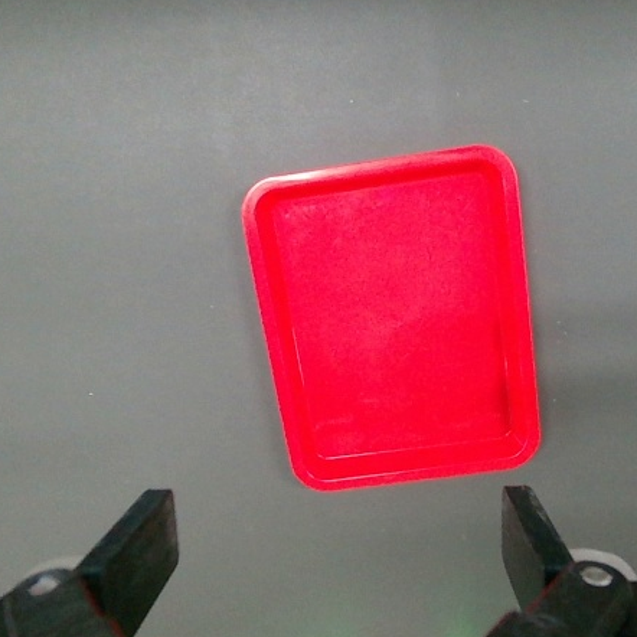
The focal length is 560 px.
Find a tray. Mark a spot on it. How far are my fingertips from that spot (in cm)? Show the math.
Where the fingertips would meet: at (341, 524), depth ≈ 16.4 cm
Tray: at (389, 263), depth ≈ 57.4 cm
Forward = object depth - fingertip depth = 57.4 - 16.4 = 41.0 cm
Right of the fingertips ≈ 2.4 cm
Down from the fingertips ≈ -11.4 cm
Straight-line distance = sqrt(forward^2 + right^2 + down^2) = sqrt(41.0^2 + 2.4^2 + (-11.4)^2) = 42.6 cm
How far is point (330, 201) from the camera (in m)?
0.562
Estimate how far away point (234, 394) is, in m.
0.608
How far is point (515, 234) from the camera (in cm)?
54.1
